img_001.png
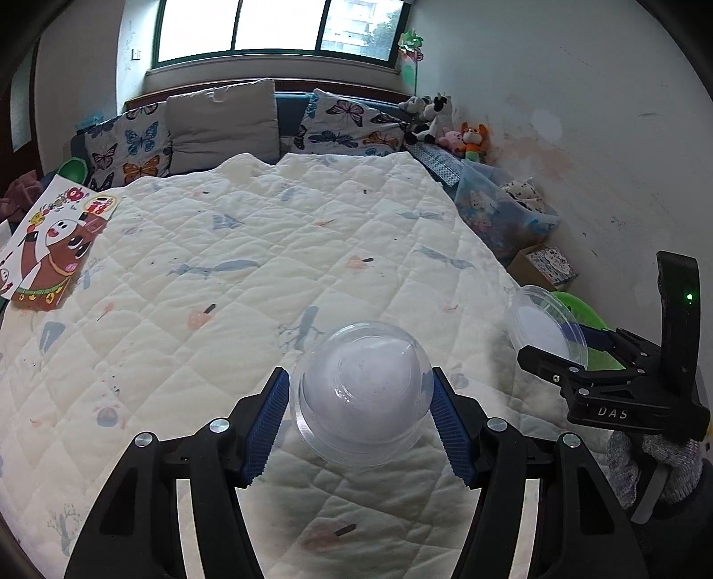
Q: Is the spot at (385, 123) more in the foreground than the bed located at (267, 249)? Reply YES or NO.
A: NO.
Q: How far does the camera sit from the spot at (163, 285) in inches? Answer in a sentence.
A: The camera is separated from the spot at (163, 285) by 9.4 inches.
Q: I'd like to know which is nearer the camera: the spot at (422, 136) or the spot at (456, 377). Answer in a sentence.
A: From the camera's viewpoint, the closer of the spot at (422, 136) and the spot at (456, 377) is the spot at (456, 377).
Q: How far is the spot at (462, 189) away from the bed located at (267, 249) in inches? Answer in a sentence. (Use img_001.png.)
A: A string stretched from the spot at (462, 189) to the bed located at (267, 249) would measure 41.5 inches.
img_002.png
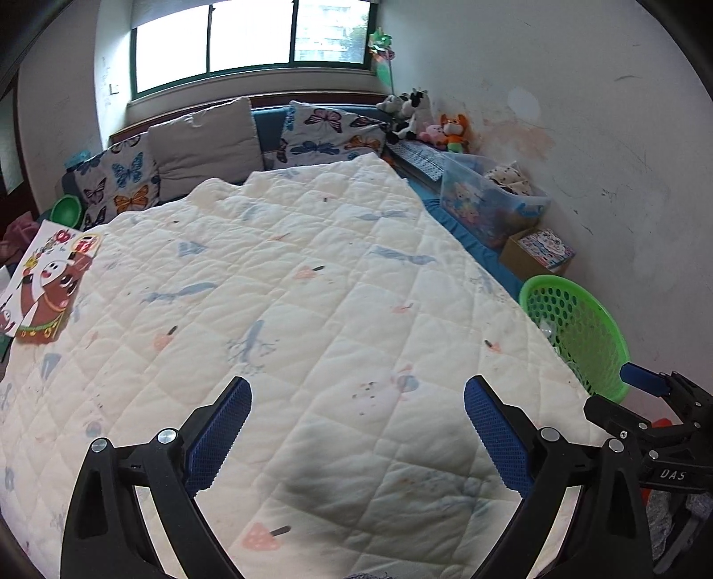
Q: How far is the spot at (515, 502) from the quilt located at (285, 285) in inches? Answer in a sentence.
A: The real-world distance between the spot at (515, 502) and the quilt located at (285, 285) is approximately 12.3 inches.
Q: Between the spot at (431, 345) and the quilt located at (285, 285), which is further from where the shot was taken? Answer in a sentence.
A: Ranking the quilt located at (285, 285) and the spot at (431, 345) by depth, the farther comes out as the quilt located at (285, 285).
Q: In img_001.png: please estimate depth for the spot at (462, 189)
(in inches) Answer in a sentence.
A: The z-distance from the camera to the spot at (462, 189) is 42.2 inches.
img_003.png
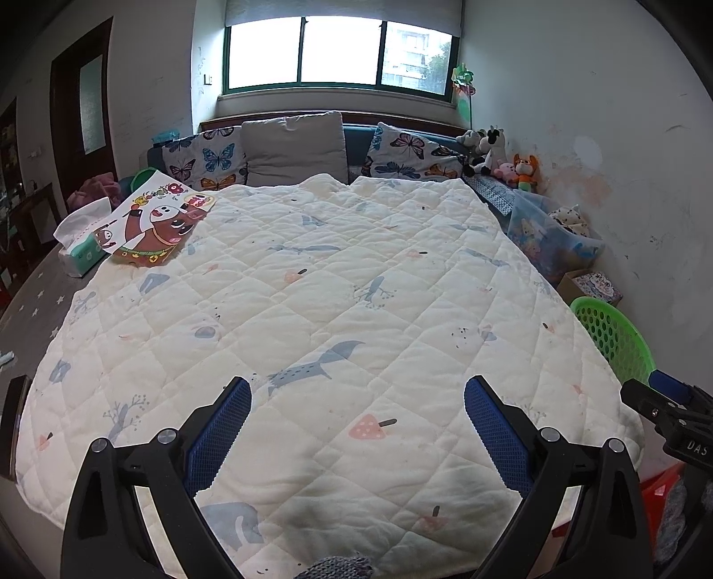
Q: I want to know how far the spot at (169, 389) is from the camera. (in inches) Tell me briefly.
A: The depth of the spot at (169, 389) is 8.1 inches.
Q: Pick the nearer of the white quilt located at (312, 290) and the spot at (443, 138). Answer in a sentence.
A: The white quilt located at (312, 290) and the spot at (443, 138) differ in depth, and the closer of them is the white quilt located at (312, 290).
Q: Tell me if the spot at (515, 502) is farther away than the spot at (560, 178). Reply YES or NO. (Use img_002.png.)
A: NO.
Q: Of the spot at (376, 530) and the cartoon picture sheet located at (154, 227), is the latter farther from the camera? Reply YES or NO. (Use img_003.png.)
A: YES.
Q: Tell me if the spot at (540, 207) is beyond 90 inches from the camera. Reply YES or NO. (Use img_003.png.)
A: NO.
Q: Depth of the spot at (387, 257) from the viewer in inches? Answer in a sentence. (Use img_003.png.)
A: The spot at (387, 257) has a depth from the camera of 15.2 inches.
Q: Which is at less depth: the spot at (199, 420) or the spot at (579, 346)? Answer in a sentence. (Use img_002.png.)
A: Between the spot at (579, 346) and the spot at (199, 420), the nearer to the camera turns out to be the spot at (199, 420).
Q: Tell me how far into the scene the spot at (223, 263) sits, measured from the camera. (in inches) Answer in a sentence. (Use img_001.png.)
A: The image puts the spot at (223, 263) at a depth of 10.8 inches.
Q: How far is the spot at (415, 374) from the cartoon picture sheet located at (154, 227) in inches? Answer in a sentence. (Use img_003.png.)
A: The real-world distance between the spot at (415, 374) and the cartoon picture sheet located at (154, 227) is approximately 19.2 inches.
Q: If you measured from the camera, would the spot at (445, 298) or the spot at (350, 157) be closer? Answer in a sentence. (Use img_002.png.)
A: Between the spot at (445, 298) and the spot at (350, 157), the one that comes first in depth is the spot at (445, 298).
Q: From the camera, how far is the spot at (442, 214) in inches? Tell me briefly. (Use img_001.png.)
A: The depth of the spot at (442, 214) is 17.3 inches.
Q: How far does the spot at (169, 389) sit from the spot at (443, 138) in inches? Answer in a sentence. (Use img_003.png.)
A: Taking depth into account, the spot at (443, 138) and the spot at (169, 389) are 76.0 inches apart.
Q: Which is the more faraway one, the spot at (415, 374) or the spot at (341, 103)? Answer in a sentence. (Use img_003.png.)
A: Of the pair the spot at (415, 374) and the spot at (341, 103), the one farther out is the spot at (341, 103).
